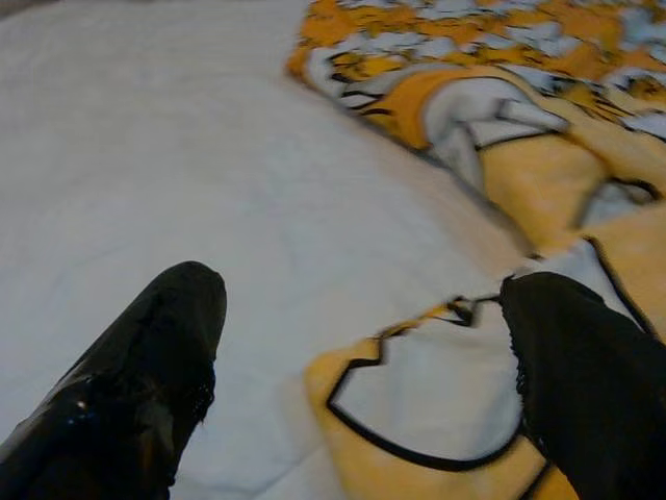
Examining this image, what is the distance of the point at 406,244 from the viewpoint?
0.357 meters

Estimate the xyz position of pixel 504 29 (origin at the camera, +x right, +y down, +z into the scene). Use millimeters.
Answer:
(318, -402, 776)

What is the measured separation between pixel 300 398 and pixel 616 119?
1.244ft

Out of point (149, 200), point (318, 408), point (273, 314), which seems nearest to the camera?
point (318, 408)

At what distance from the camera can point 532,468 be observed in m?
0.210

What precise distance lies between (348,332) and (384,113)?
278mm

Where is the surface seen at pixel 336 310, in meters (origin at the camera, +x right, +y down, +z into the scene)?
(0.003, 0.046, 0.306)

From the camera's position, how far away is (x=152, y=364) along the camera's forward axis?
0.217 ft

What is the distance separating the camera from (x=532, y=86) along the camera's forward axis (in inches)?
15.33

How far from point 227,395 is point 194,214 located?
187 mm

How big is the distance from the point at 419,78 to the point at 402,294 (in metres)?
0.250

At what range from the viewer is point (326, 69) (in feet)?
1.823

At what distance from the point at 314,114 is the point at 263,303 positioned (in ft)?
1.040

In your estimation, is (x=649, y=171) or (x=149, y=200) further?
(x=149, y=200)

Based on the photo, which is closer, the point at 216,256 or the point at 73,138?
the point at 216,256

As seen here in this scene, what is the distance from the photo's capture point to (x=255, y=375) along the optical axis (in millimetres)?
272

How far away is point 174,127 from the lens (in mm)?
524

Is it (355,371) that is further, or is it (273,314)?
(273,314)

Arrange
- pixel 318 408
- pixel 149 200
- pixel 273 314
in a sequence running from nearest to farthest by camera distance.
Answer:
pixel 318 408, pixel 273 314, pixel 149 200

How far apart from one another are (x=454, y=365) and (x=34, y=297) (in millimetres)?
304

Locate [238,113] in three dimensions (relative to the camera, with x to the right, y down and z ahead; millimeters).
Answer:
(-121, -176, 552)

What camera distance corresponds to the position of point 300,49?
69.5 centimetres

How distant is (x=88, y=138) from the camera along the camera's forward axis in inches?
19.99
